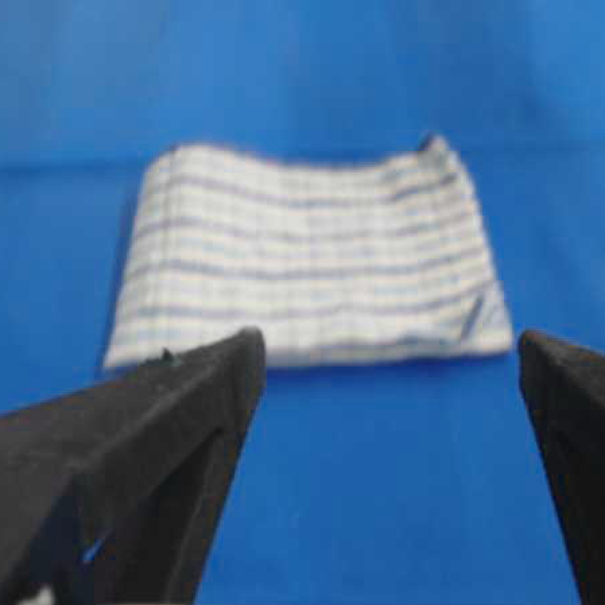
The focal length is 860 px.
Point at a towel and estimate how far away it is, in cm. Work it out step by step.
Position in the image: (352, 263)
Edges: (127, 258), (488, 247)
Size in the image = sqrt((488 - 127)^2 + (258 - 247)^2) = 361 px
True size ≈ 17.8 cm
Depth = focal length * true size / size in the image = 860 * 17.8 / 361 = 42.4 cm
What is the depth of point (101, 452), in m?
0.098
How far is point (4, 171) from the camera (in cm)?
46.5
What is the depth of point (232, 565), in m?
0.319
